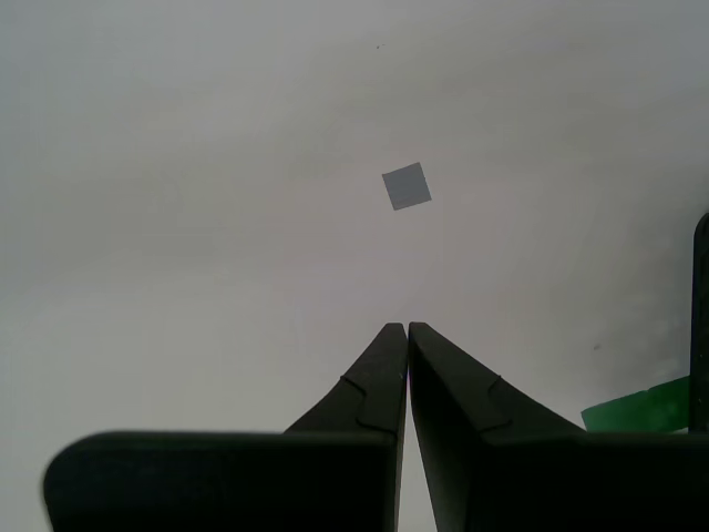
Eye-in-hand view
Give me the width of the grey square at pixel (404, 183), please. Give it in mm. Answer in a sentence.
The physical width of the grey square at pixel (404, 183) comes out to 23 mm.
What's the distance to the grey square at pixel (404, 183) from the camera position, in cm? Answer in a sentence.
Seen from the camera, the grey square at pixel (404, 183) lies at a depth of 25.4 cm.
